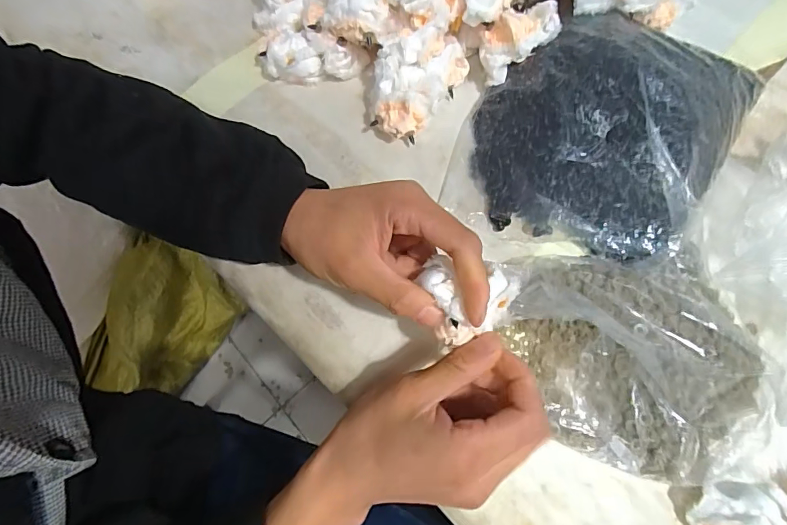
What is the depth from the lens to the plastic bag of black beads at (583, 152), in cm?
34.7
